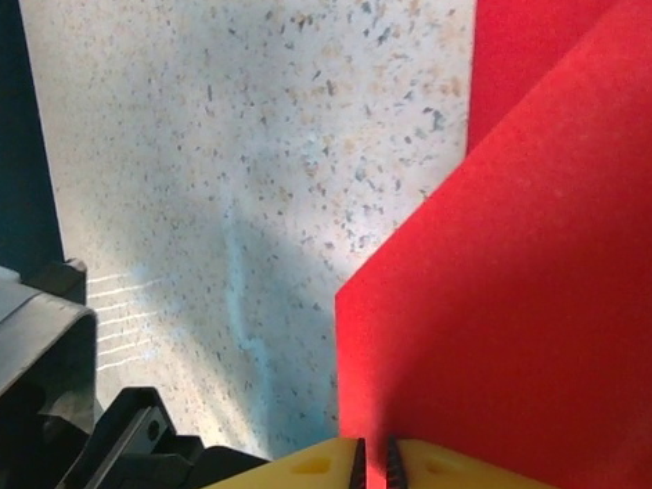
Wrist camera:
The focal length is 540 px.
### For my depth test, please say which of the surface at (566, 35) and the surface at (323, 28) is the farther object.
the surface at (323, 28)

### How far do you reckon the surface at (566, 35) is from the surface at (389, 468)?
68 millimeters

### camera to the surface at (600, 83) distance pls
59 millimeters

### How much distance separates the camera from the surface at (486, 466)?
74 millimeters

